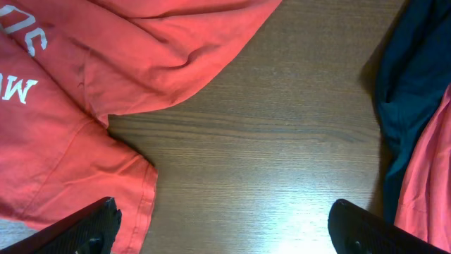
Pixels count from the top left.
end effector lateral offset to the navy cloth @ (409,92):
right 23.2 cm
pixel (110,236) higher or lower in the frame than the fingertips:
lower
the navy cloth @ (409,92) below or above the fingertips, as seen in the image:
above
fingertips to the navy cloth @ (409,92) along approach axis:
20.7 cm
